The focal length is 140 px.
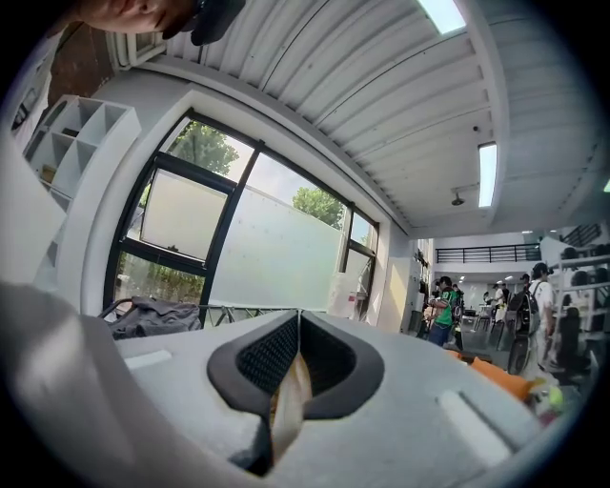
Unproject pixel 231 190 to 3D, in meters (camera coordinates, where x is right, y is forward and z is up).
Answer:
(-0.678, 1.263, 0.492)

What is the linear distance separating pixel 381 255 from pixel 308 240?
1642mm

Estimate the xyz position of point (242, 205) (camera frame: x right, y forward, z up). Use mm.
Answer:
(-613, 1408, 372)

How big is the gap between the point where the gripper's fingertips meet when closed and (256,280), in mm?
1468

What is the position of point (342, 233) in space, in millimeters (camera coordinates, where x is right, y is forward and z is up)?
(644, 2226, 116)

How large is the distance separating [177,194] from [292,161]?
1359mm

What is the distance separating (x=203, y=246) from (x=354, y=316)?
102.76 inches

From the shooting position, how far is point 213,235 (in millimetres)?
1187

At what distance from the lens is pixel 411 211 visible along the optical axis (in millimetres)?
2575

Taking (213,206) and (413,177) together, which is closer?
(213,206)

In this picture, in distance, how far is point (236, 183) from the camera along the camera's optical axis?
4.259 feet

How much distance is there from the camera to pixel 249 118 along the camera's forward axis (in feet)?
3.777

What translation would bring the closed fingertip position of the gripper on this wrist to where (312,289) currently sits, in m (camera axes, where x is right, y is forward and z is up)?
(0.143, 1.745, -0.583)

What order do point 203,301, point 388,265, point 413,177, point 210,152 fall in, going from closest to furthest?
1. point 203,301
2. point 210,152
3. point 413,177
4. point 388,265

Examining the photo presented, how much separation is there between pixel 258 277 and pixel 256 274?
0.039 meters

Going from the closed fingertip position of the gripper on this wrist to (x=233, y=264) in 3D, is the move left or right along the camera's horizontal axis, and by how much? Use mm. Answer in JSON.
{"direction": "left", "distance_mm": 660}

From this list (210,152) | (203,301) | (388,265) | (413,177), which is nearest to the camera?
(203,301)

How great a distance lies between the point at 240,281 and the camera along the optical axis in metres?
1.357

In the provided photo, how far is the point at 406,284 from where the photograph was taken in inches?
78.96

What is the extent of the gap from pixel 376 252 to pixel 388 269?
43.0 centimetres

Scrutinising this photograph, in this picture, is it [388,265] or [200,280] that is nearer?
[200,280]

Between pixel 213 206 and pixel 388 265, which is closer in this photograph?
pixel 213 206

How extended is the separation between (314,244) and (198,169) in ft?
5.091

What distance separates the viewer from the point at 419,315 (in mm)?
2130

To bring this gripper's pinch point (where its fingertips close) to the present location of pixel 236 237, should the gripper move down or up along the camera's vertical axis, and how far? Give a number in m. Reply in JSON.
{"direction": "up", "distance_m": 0.088}

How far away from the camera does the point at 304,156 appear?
62.55 inches

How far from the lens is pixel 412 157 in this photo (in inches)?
56.16
